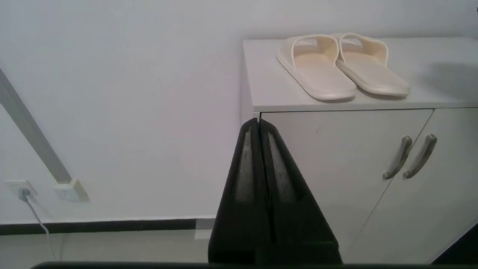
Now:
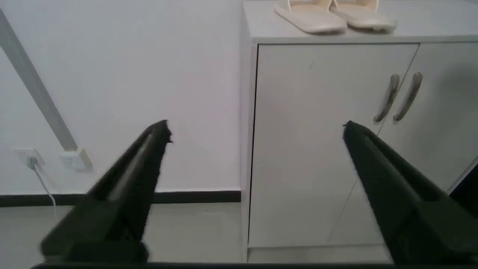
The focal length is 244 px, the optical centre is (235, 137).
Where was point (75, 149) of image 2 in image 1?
[69, 181]
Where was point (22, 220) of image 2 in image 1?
[13, 249]
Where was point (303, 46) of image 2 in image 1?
[310, 114]
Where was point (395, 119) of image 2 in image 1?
[405, 177]
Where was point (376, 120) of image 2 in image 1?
[385, 177]
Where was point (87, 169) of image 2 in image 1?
[81, 200]
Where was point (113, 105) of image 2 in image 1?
[108, 140]
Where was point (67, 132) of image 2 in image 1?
[60, 165]
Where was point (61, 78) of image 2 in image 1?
[54, 114]
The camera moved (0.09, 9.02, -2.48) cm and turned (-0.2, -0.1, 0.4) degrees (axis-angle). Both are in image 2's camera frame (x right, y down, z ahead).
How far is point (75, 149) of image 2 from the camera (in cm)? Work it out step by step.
In image 1: (69, 181)
Lens distortion: small
Without the rotation = (69, 181) rotated by (0.2, 0.1, -0.4) degrees = (70, 181)
Parallax in y = 181 − 149 = 32 px
Pixels from centre = 181 − 137 = 44 px
Depth = (focal length × move down − pixels from centre × move ahead) / parallax = (244 × 9.02 − 44 × (-2.48)) / 32 = (2200.88 − (-109.12)) / 32 = 2310 / 32 = 72.2 cm
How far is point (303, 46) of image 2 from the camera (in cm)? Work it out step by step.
In image 1: (310, 114)
Lens distortion: small
Without the rotation = (310, 114) rotated by (0.2, 0.1, -0.4) degrees = (310, 113)
Parallax in y = 113 − 46 = 67 px
Pixels from centre = 113 − 137 = -24 px
Depth = (focal length × move down − pixels from centre × move ahead) / parallax = (244 × 9.02 − (-24) × (-2.48)) / 67 = (2200.88 − 59.52) / 67 = 2141.36 / 67 = 32.0 cm
